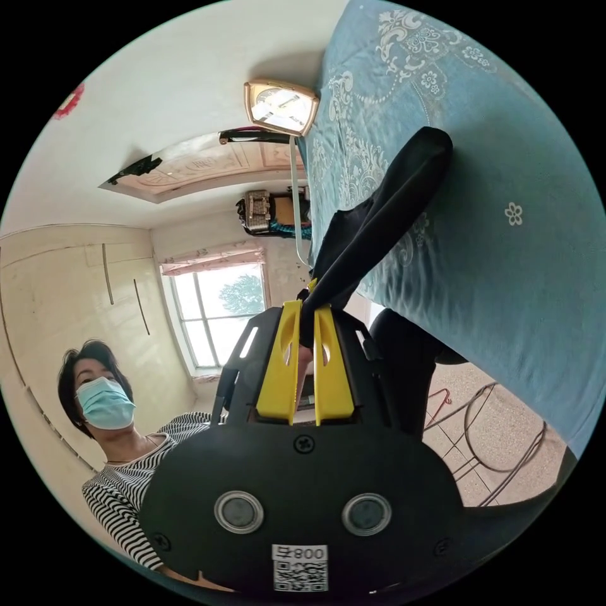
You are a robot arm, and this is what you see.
In this image, the depth of point (264, 199) is roughly 232 cm.
Of point (290, 252) and point (288, 190), nearest the camera position is point (288, 190).
The direct distance between point (288, 190) and point (182, 184) works out to 159 cm.
Of the two, point (214, 273) and point (182, 184), the farther is point (214, 273).
The distance from the camera to point (185, 206) is 227 cm.
